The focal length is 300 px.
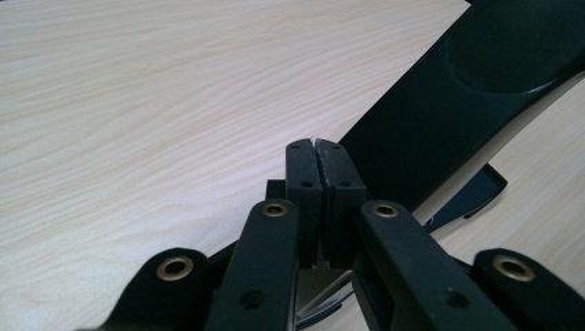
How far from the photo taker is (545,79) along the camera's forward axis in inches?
3.20

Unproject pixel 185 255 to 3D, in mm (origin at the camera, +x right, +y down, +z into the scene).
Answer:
(-23, 19, 64)

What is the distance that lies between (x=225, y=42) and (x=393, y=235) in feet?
1.082

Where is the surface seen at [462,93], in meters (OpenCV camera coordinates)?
(0.053, -0.022, 0.092)

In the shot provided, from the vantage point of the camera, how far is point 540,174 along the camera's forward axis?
281 mm

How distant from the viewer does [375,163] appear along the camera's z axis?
0.360 ft

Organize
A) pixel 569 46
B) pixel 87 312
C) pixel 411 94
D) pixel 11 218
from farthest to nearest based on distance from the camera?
pixel 11 218, pixel 87 312, pixel 411 94, pixel 569 46

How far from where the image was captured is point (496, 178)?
25.4 cm

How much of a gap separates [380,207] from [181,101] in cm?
24.8

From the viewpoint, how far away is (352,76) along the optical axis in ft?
1.091

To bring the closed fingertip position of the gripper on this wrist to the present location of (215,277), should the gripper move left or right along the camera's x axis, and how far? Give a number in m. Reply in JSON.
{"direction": "left", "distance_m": 0.027}

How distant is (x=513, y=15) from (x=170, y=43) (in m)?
0.325

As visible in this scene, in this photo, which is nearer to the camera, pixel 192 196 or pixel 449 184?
pixel 449 184

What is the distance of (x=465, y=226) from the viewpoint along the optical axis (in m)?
0.239

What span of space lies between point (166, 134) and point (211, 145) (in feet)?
0.133

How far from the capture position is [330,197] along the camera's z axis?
8.5 centimetres

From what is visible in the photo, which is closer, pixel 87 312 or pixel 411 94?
pixel 411 94

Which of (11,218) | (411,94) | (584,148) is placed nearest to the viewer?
(411,94)

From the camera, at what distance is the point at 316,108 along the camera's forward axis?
0.296m

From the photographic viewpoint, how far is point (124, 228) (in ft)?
0.677

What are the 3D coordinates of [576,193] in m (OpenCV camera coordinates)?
(0.260, 0.026, 0.273)

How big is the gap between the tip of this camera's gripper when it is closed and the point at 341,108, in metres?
0.202

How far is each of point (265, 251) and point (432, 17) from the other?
488 mm

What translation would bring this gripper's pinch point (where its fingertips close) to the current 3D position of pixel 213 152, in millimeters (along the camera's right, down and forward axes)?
(-76, -13, 140)

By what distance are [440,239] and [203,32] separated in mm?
324

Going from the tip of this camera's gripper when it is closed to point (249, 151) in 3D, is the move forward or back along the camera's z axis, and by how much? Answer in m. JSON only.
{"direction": "forward", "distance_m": 0.145}

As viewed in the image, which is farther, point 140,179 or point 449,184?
point 140,179
